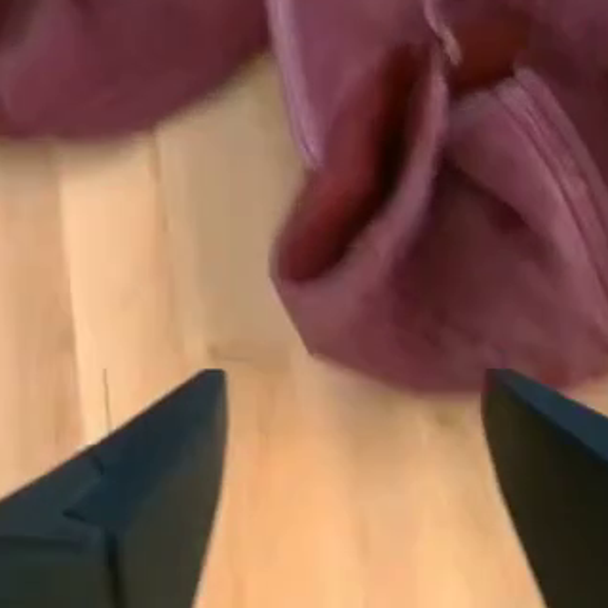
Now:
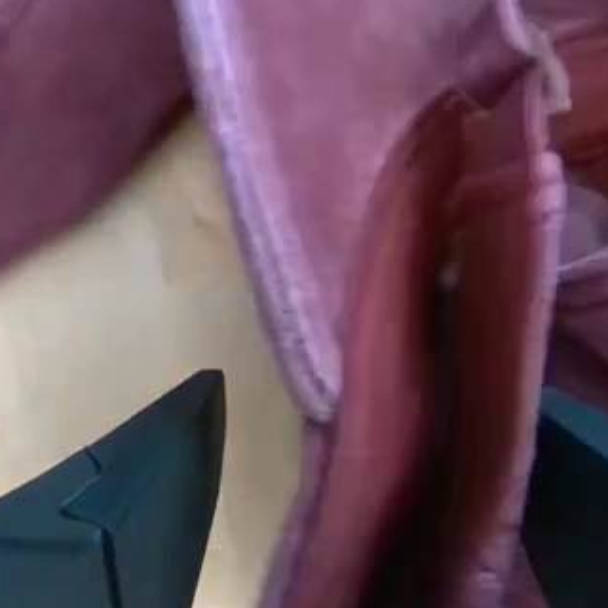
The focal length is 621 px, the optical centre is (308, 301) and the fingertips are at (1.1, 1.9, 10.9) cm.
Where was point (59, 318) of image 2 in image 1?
[207, 142]
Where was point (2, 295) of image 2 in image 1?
[182, 128]
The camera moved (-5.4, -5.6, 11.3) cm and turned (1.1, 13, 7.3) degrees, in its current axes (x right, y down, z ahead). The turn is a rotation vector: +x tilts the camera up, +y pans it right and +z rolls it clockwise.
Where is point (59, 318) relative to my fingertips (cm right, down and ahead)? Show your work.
Match in image 1: (207, 142)
Lens distortion: small
With the camera's turn undone = (207, 142) rotated by (-1.1, -13, -7.3) degrees = (35, 168)
Disparity in y = 168 - 318 = -150 px
Pixels from centre = 168 - 301 = -133 px
Depth = (focal length * move down - pixels from centre * move ahead) / disparity = (621 * (-5.6) - (-133) * 11.3) / (-150) = (-3477.6 - (-1502.9)) / (-150) = -1974.7 / (-150) = 13.2 cm
Right of the camera = (x - centre x) * depth / focal length = (59 - 308) * 13.2 / 621 = -5.3 cm
Down from the camera = (y - centre y) * depth / focal length = (318 - 301) * 13.2 / 621 = 0.4 cm
From the fingertips = (right, down, depth) - fingertips = (-5.3, 0.4, 13.2) - (1.1, 1.9, 10.9) = (-6.4, -1.5, 2.3) cm
Between the fingers? no
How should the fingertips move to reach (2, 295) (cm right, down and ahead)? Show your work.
Match in image 1: (182, 128)
Lens distortion: small
With the camera's turn undone = (182, 128) rotated by (-1.1, -13, -7.3) degrees = (4, 156)
Disparity in y = 156 - 295 = -139 px
Pixels from centre = 156 - 301 = -145 px
Depth = (focal length * move down - pixels from centre * move ahead) / disparity = (621 * (-5.6) - (-145) * 11.3) / (-139) = (-3477.6 - (-1638.5)) / (-139) = -1839.1 / (-139) = 13.2 cm
Right of the camera = (x - centre x) * depth / focal length = (2 - 308) * 13.2 / 621 = -6.5 cm
Down from the camera = (y - centre y) * depth / focal length = (295 - 301) * 13.2 / 621 = -0.1 cm
From the fingertips = (right, down, depth) - fingertips = (-6.5, -0.1, 13.2) - (1.1, 1.9, 10.9) = (-7.6, -2.0, 2.3) cm
Between the fingers? no
